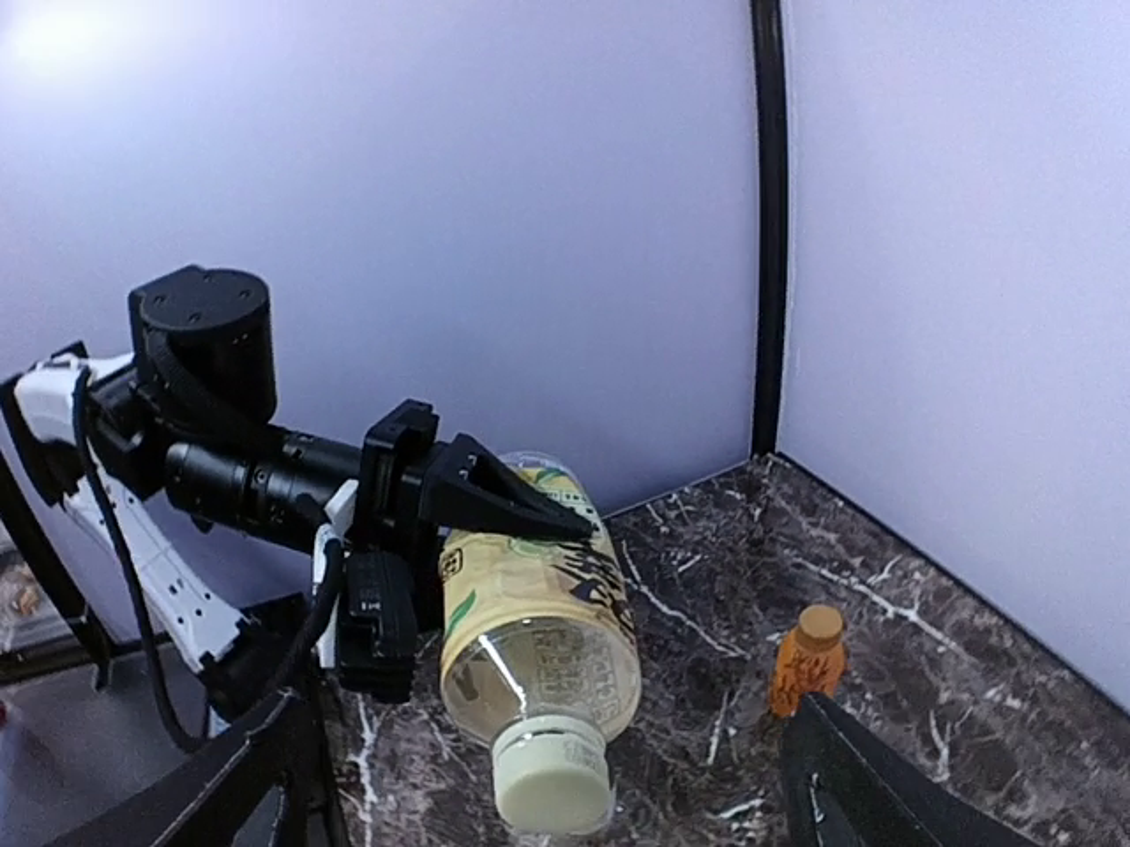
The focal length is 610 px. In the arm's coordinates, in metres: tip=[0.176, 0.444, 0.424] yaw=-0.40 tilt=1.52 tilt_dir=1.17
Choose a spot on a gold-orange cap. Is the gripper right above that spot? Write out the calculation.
Gold-orange cap: pixel (818, 623)
Going straight down, the gripper lands: below the image
Gap right in the image ≈ 0.189 m
Gap up in the image ≈ 0.261 m
Image right, in the arm's axes = (cos(yaw), sin(yaw)) = (cos(-0.40), sin(-0.40)) = (0.921, -0.389)
Image up, in the arm's axes = (-sin(yaw), cos(yaw)) = (0.389, 0.921)
Move = gap right · image right + gap up · image up = 0.189 · (0.921, -0.389) + 0.261 · (0.389, 0.921) = (0.276, 0.167) m
New position = tip + move = (0.176, 0.444) + (0.276, 0.167) = (0.452, 0.611) m
Length of the move = √(0.276² + 0.167²) = 0.323 m
Lined up (within 0.02 m)? 0.323 ≥ 0.02, so no
